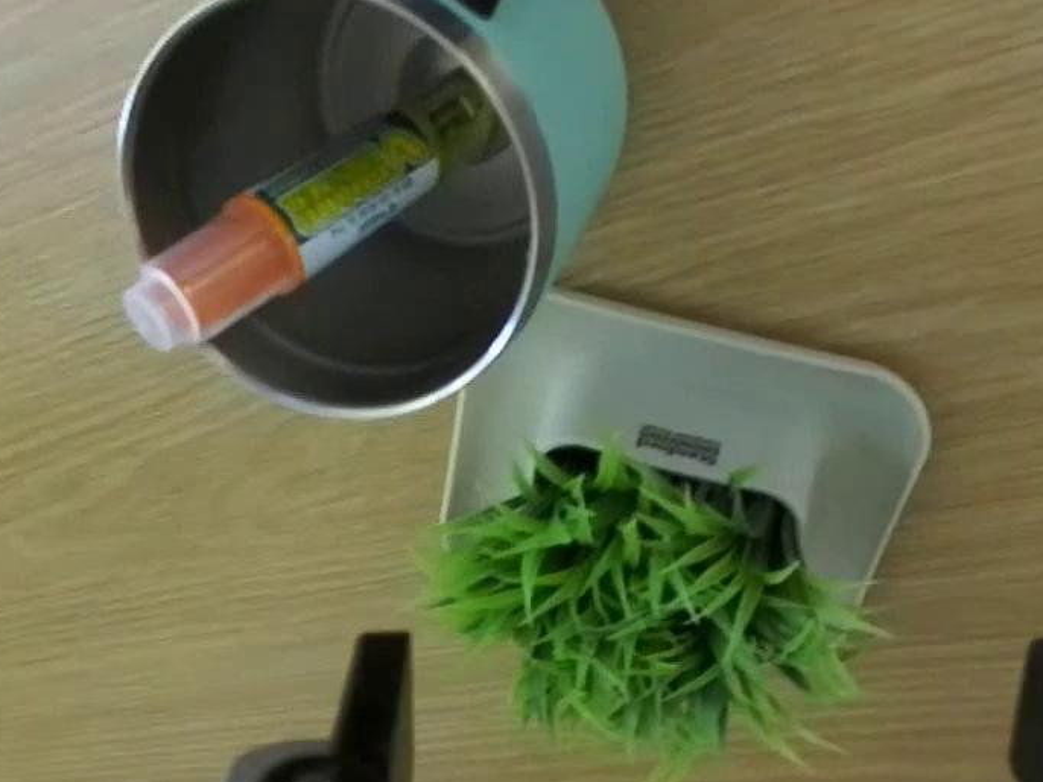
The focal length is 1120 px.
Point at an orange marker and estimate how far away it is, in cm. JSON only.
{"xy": [292, 225], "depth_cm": 23.9}
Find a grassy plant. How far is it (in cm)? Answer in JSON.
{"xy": [624, 571], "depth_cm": 30.0}
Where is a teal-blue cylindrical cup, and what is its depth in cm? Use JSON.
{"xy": [278, 66], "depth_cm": 27.8}
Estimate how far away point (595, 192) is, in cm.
26.6
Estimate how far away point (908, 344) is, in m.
0.314
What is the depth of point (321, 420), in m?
0.387
